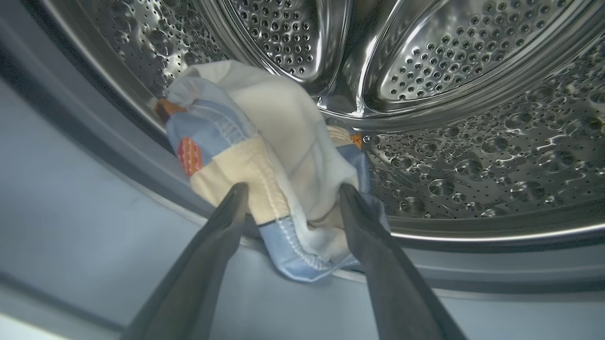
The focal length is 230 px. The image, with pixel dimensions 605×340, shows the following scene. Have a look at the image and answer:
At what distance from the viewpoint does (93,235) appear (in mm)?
107

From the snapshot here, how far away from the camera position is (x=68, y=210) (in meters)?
0.104

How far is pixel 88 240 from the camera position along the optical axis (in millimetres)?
105
